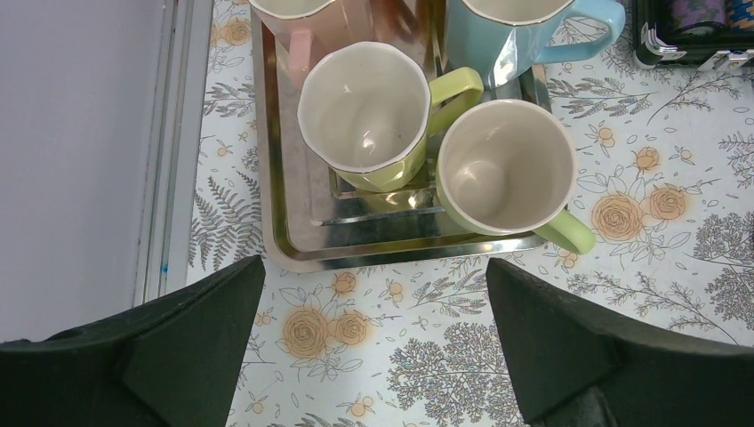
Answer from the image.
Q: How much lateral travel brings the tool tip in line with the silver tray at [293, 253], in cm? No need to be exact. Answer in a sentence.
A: The horizontal offset in the image from the tool tip to the silver tray at [293, 253] is 7 cm to the left.
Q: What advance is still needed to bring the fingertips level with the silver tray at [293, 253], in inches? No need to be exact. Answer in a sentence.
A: The along-axis distance from the fingertips to the silver tray at [293, 253] works out to 4 in.
